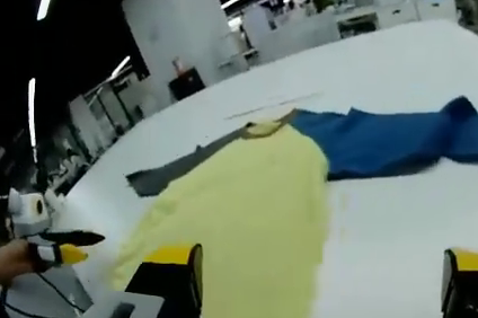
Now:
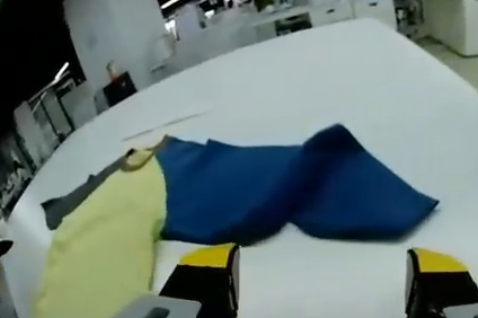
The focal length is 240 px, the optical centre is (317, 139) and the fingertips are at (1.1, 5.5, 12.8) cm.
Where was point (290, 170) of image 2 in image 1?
[436, 126]
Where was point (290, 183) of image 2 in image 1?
[439, 131]
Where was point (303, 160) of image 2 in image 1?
[444, 120]
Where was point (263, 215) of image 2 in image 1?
[422, 154]
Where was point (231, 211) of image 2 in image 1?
[394, 153]
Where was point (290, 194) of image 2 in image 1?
[439, 141]
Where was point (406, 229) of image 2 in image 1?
out of view
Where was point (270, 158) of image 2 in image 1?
[413, 120]
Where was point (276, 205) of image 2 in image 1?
[433, 145]
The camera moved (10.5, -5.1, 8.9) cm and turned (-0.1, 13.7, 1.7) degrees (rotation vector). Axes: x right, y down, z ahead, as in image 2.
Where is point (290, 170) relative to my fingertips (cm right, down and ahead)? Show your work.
Same point in image 1: (436, 126)
Lens distortion: too large to triangulate
Estimated depth ~ 21.2 cm
Right of the camera = (x - centre x) * depth / focal length = (290 - 317) * 21.2 / 240 = -2.4 cm
Down from the camera = (y - centre y) * depth / focal length = (170 - 139) * 21.2 / 240 = 2.7 cm
From the fingertips = (right, down, depth) - fingertips = (-2.4, 2.7, 21.2) - (1.1, 5.5, 12.8) = (-3.5, -2.8, 8.4) cm
Would closing now pinch that exact spot? no
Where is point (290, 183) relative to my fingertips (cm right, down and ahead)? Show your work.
Same point in image 1: (439, 131)
Lens distortion: too large to triangulate
Estimated depth ~ 20.2 cm
Right of the camera ~ -2.4 cm
Down from the camera ~ 3.8 cm
From the fingertips = (right, down, depth) - fingertips = (-2.4, 3.8, 20.2) - (1.1, 5.5, 12.8) = (-3.5, -1.7, 7.4) cm
Would closing now pinch that exact spot? no
